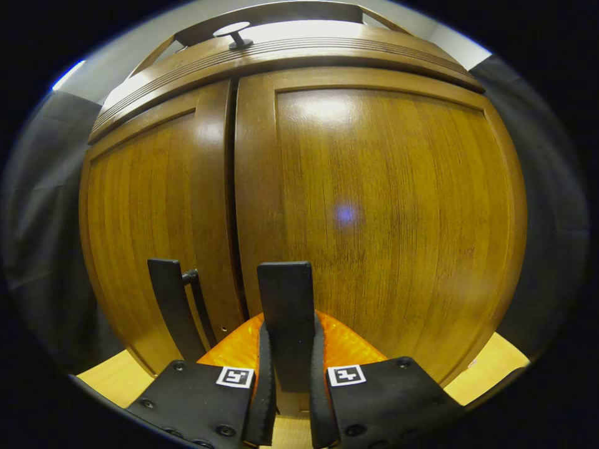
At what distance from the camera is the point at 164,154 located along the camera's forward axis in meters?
0.139

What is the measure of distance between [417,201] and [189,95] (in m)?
0.222

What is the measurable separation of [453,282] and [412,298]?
0.145 feet

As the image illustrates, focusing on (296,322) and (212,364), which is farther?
(296,322)

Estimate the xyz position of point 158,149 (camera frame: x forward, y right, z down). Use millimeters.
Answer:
(139, -130, -81)

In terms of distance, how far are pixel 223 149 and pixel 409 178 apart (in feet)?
0.437

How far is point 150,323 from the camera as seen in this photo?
6.11 inches

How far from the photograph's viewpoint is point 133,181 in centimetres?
14.4

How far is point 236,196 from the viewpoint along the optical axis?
131mm

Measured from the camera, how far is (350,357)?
7.2 centimetres

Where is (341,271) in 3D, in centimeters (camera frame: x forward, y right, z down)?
(13.3, 2.9, 3.7)

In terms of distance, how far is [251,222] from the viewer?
0.131 m

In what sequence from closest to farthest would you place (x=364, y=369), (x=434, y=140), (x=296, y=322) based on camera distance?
(x=364, y=369)
(x=296, y=322)
(x=434, y=140)

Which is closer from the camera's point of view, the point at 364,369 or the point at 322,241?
the point at 364,369

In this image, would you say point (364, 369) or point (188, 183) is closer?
point (364, 369)

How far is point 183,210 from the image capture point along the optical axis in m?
0.141

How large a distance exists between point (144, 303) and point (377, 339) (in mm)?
238

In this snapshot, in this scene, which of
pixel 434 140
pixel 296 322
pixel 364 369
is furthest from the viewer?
pixel 434 140

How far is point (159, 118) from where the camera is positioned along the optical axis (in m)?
0.134

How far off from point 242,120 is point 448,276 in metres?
0.215

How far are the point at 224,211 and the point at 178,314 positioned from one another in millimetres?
89

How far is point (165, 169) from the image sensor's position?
5.52 inches

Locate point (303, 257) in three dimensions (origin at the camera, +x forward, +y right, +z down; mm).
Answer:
(134, 3, 25)
